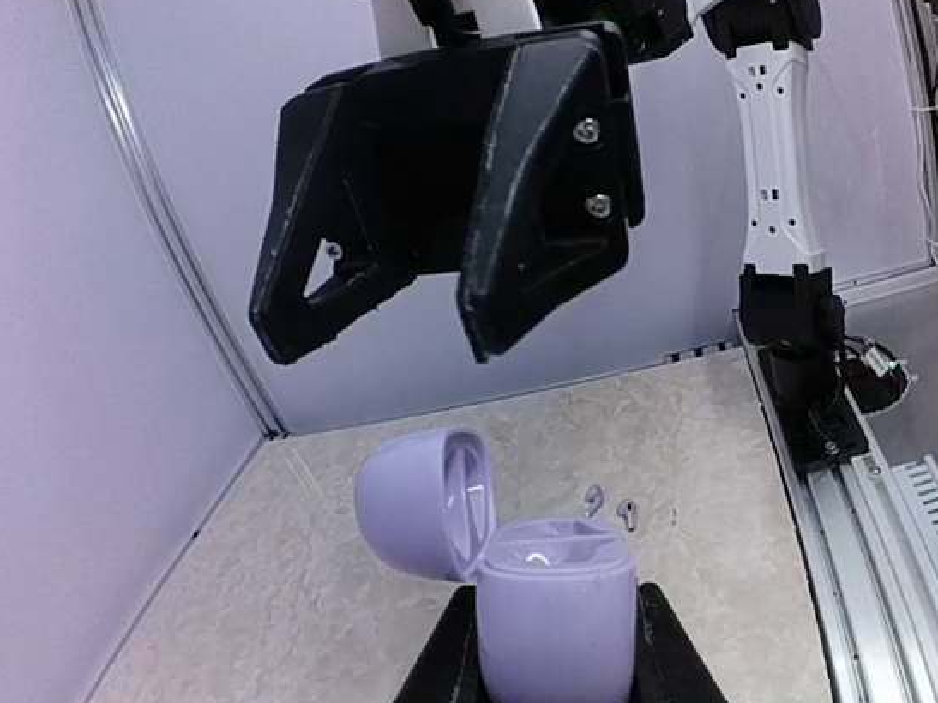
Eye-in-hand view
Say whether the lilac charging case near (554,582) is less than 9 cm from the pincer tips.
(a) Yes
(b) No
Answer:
(a) Yes
